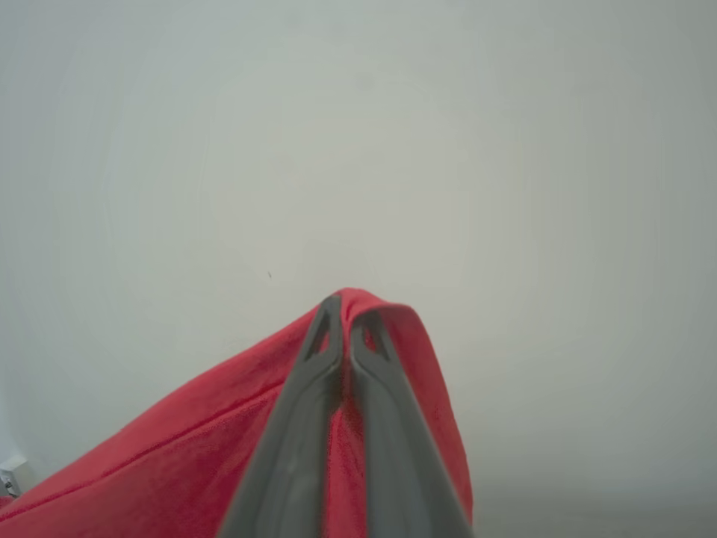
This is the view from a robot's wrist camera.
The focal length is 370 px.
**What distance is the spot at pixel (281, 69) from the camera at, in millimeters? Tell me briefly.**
Seen from the camera, the spot at pixel (281, 69) lies at a depth of 488 mm.

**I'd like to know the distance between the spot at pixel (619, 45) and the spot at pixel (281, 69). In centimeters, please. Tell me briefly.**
distance from the spot at pixel (619, 45) to the spot at pixel (281, 69) is roughly 37.9 cm

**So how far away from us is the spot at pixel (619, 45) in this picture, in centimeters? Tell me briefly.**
From the viewpoint of this photo, the spot at pixel (619, 45) is 36.0 cm away.

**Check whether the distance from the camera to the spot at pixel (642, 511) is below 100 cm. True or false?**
true

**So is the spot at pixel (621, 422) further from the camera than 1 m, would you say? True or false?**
false

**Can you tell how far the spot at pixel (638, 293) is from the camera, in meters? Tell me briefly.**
The spot at pixel (638, 293) sits 0.389 m from the camera.

